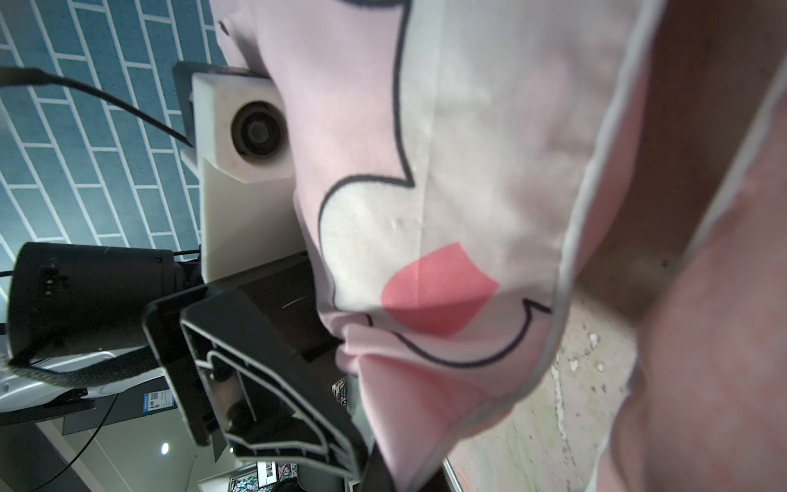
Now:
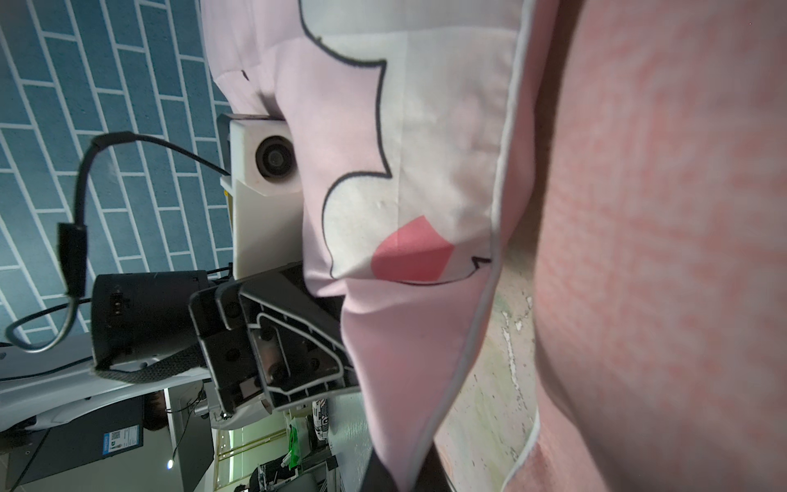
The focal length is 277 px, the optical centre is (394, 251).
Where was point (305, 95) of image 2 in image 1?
[292, 55]
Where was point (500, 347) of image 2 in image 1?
[544, 383]
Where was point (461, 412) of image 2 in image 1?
[487, 441]
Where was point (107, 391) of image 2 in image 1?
hidden
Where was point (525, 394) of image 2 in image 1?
[575, 448]
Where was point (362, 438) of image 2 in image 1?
hidden
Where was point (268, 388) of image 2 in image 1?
moved
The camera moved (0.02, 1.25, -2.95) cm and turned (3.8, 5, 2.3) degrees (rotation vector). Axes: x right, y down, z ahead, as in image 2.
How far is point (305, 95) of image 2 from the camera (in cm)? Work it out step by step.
Match in image 1: (292, 55)
Lens distortion: small, but non-square pixels can throw off triangulation
Estimated depth: about 8.8 cm
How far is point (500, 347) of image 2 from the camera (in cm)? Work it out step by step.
Match in image 1: (544, 383)
Lens distortion: small, but non-square pixels can throw off triangulation
Estimated depth: about 16.4 cm
